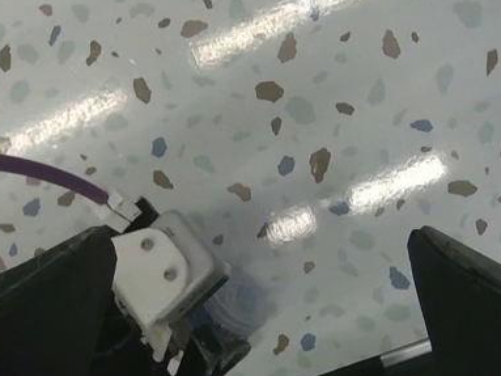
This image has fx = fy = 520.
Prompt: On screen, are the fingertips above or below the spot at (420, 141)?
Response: Below.

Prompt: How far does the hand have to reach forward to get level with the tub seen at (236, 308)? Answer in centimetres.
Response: 10.0cm.

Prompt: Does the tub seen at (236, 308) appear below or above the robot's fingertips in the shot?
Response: Below.

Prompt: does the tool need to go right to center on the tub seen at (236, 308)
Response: No.

